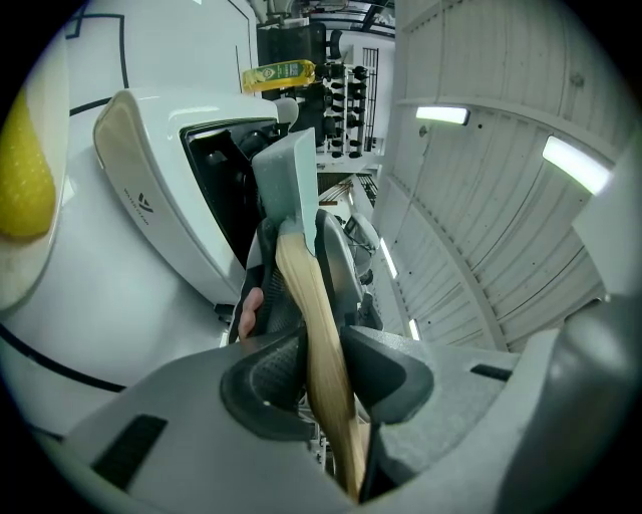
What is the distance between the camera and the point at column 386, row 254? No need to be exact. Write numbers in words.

three hundred fifty-two centimetres

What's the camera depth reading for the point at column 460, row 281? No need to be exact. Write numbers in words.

one hundred fifty-three centimetres

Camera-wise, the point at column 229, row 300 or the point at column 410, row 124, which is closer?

the point at column 229, row 300

